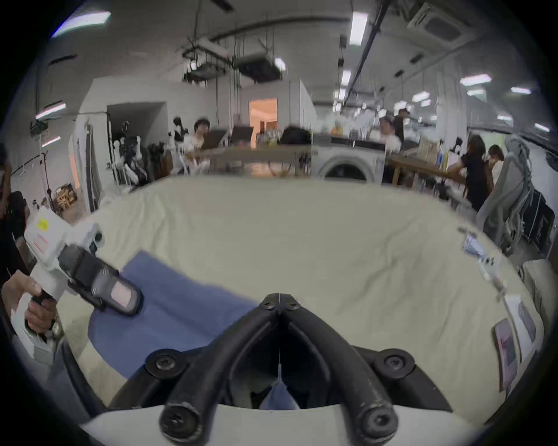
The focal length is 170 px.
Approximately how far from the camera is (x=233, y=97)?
475.3 cm

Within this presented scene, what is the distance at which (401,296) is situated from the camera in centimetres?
21.1

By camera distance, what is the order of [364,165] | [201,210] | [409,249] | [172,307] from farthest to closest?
[364,165], [201,210], [409,249], [172,307]

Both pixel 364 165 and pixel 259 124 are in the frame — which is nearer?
pixel 364 165

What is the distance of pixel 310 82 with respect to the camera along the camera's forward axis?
544.5 cm

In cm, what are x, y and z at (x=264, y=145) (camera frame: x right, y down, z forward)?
(-11.8, -66.1, 130.1)

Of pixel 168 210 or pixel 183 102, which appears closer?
pixel 168 210

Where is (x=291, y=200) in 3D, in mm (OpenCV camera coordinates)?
(46, -83, 590)

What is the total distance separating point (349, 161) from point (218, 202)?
101.7 cm

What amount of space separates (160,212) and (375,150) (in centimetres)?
136.2

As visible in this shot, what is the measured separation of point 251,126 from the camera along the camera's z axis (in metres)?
1.482

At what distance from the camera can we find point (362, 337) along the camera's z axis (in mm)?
165

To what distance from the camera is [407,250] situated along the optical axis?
31.3 cm

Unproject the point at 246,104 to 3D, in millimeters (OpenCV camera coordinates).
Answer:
(-1209, -4479, 5152)

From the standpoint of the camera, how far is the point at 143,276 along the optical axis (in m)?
0.237

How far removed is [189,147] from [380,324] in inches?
85.09

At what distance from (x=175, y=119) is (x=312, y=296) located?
4137mm

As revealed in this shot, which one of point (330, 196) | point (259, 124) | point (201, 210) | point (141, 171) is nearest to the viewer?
point (201, 210)

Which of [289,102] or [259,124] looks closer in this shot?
[289,102]

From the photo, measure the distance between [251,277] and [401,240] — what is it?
1.229 feet

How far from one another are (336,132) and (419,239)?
1177mm

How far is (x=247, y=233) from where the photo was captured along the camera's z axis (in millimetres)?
389

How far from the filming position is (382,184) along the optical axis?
1151 mm
